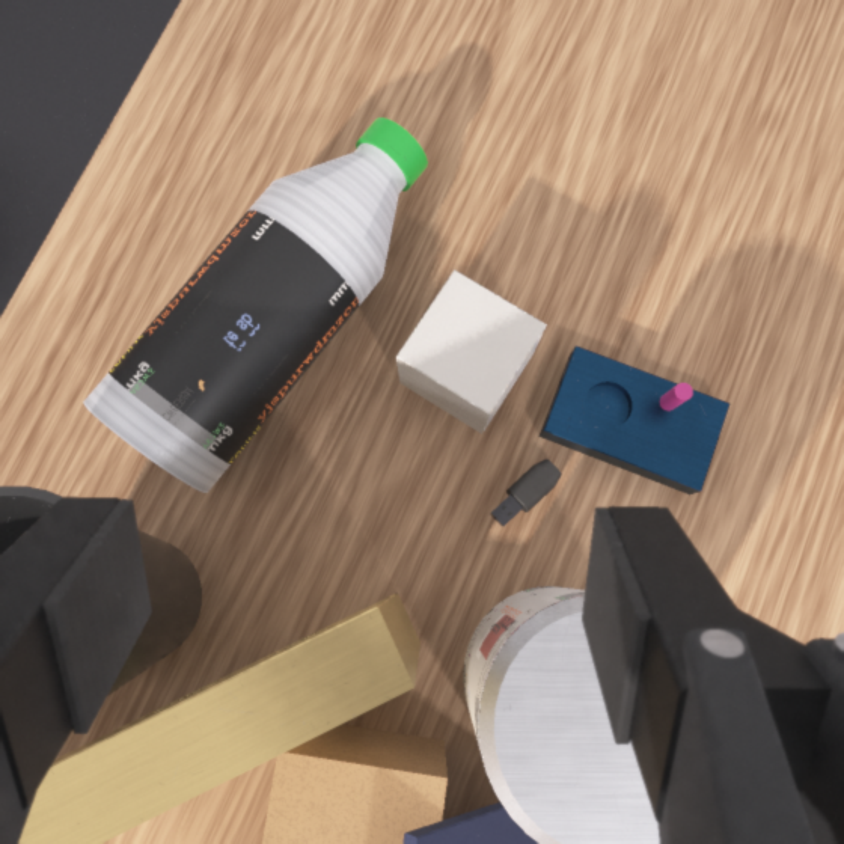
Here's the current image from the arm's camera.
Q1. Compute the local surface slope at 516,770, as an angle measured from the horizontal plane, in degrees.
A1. 0 degrees

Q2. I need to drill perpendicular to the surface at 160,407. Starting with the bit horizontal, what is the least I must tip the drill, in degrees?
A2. 79 degrees

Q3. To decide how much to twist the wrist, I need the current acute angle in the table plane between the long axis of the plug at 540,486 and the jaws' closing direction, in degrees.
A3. 43 degrees

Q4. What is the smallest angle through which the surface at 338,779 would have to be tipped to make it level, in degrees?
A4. 0 degrees

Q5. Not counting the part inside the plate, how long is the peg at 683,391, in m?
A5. 0.020 m

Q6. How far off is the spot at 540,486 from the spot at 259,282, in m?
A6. 0.142 m

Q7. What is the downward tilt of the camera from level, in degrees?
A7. 79 degrees

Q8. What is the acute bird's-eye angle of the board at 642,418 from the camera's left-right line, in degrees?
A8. 22 degrees

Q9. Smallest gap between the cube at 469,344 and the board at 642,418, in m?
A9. 0.016 m

